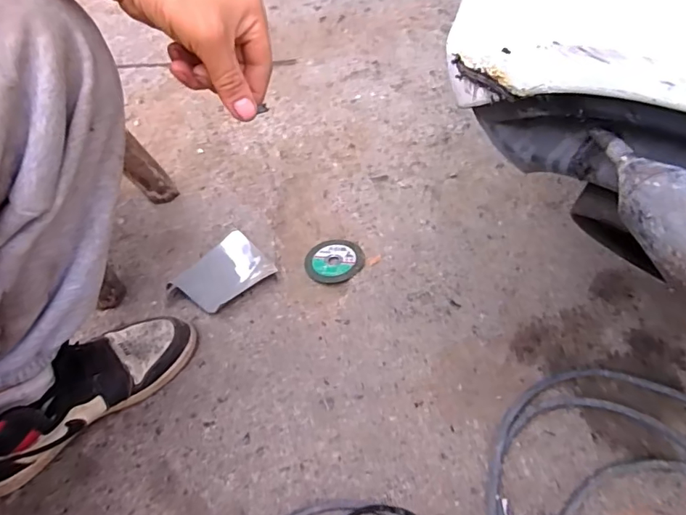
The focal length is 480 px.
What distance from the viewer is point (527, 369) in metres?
0.594

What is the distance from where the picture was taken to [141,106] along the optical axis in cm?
101.4

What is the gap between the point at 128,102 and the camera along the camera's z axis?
1014 mm

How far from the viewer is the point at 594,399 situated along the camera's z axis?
0.553m

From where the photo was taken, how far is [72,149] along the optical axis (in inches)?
12.99

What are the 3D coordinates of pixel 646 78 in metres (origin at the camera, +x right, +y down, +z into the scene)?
(0.125, -0.074, 0.201)

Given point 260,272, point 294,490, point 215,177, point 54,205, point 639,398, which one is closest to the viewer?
point 54,205

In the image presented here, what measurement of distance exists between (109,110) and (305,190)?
0.472m

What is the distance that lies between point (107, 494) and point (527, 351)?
512 millimetres

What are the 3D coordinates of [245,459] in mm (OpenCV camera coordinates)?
(-108, 222, 526)

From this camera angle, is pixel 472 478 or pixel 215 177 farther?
pixel 215 177

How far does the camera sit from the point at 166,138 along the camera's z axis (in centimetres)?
94.1

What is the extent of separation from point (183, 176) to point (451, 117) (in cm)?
50.9

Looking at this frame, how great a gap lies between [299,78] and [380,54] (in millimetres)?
212

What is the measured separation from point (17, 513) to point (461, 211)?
2.266 feet

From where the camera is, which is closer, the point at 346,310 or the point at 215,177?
the point at 346,310

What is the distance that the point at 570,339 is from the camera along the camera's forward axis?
609mm

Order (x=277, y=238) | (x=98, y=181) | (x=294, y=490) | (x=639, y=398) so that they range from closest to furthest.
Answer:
(x=98, y=181) → (x=294, y=490) → (x=639, y=398) → (x=277, y=238)

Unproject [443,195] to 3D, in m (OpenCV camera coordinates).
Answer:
(0.167, -0.104, 0.805)

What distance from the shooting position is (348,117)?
0.930 m

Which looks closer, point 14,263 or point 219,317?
point 14,263

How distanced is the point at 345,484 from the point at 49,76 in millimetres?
451

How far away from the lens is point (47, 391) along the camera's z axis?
466 mm
